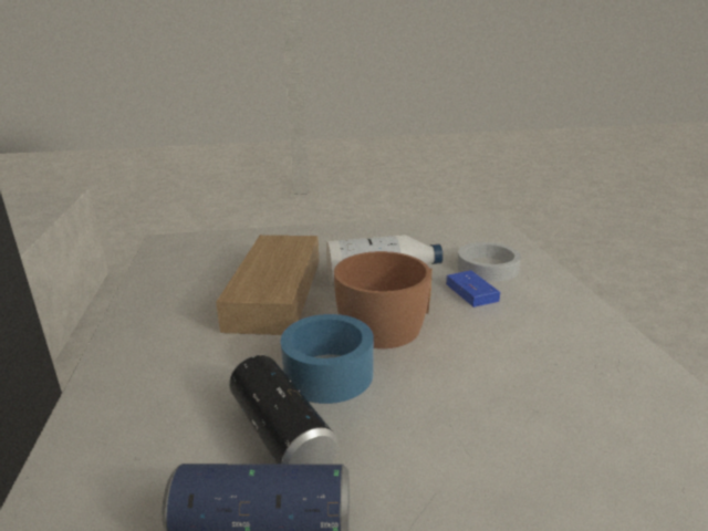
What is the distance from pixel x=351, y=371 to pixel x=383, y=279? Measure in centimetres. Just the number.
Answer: 19.6
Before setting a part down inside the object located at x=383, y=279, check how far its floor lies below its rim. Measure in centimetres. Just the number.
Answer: 7.4
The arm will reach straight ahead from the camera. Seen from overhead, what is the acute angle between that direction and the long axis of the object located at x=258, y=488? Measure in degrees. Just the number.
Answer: 89
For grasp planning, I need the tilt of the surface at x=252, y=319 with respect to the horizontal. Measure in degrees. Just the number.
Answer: 90
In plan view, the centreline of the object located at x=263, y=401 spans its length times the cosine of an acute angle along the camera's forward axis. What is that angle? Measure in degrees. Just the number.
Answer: 31
